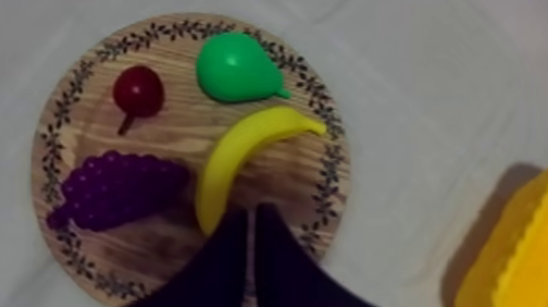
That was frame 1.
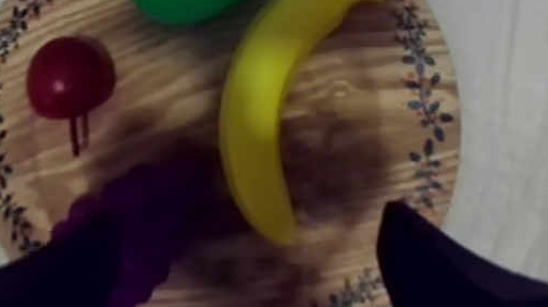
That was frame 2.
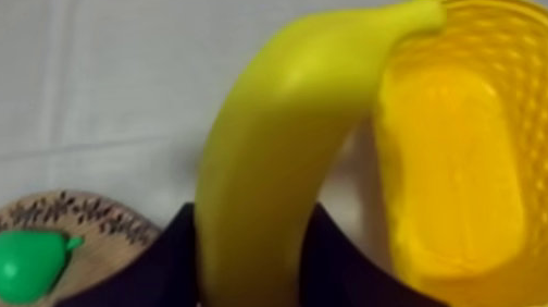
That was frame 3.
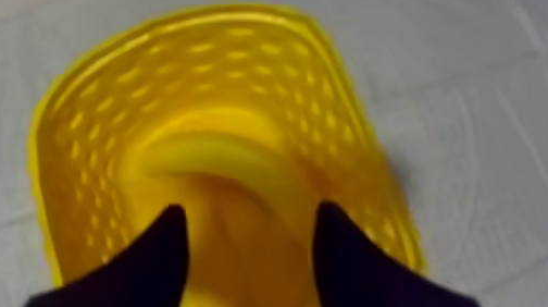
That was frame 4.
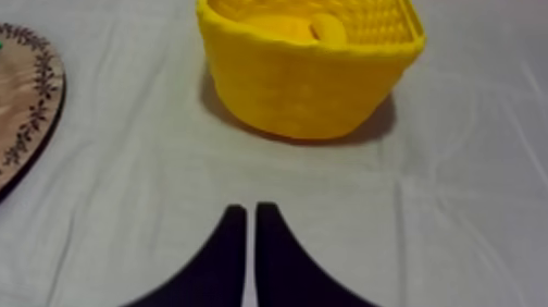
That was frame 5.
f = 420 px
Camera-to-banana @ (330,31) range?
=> about 0.473 m
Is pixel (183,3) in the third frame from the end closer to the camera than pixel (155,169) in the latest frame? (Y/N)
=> N
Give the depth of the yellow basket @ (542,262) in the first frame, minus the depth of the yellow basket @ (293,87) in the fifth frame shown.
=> 0.103 m
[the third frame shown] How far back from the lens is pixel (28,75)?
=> about 0.373 m
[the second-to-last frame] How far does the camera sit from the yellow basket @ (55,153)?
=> about 0.221 m
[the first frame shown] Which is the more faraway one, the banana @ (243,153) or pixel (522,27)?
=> pixel (522,27)
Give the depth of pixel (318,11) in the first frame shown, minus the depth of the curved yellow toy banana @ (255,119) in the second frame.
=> 0.251 m
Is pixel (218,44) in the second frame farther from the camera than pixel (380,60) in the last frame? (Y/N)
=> N
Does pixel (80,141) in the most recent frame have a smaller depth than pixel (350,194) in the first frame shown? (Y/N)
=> Y
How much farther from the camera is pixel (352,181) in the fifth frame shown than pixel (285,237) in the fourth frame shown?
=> 0.046 m
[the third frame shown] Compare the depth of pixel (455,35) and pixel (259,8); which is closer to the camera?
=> pixel (455,35)
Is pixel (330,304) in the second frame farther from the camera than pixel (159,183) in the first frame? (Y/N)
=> N
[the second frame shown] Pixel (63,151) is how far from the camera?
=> about 0.235 m
